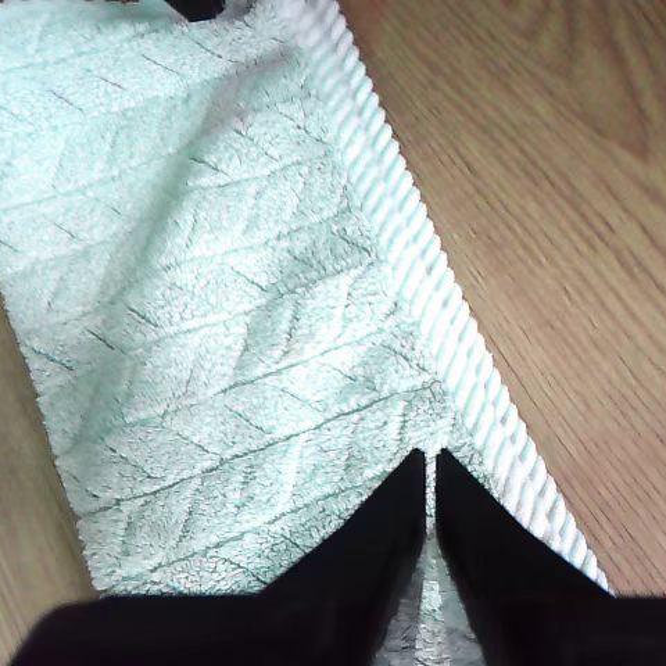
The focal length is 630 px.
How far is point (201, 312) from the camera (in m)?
0.202
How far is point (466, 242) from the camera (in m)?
0.209
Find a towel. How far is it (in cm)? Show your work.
Position in the image: (204, 278)
Edge pixels: (31, 380), (439, 247)
Size in pixels = √((439 − 31)² + (380 − 247)²) = 429 px
True size ≈ 13.8 cm
Distance from the camera = focal length × true size / size in pixels = 630 × 13.8 / 429 = 20.3 cm
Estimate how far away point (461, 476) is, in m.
0.114
